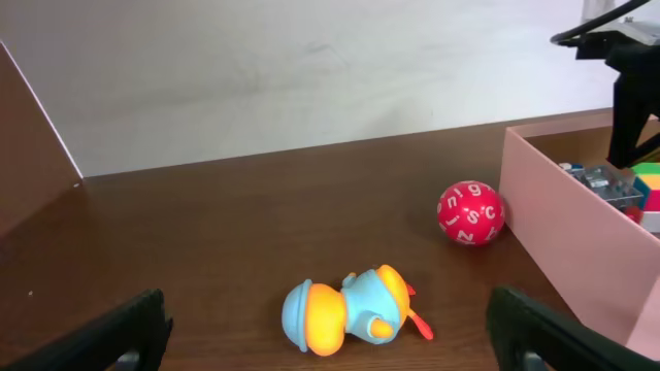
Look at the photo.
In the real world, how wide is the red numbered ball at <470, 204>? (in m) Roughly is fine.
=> 0.06 m
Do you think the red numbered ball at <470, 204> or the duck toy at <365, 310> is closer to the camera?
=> The duck toy
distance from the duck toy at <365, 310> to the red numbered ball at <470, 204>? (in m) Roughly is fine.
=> 0.15 m
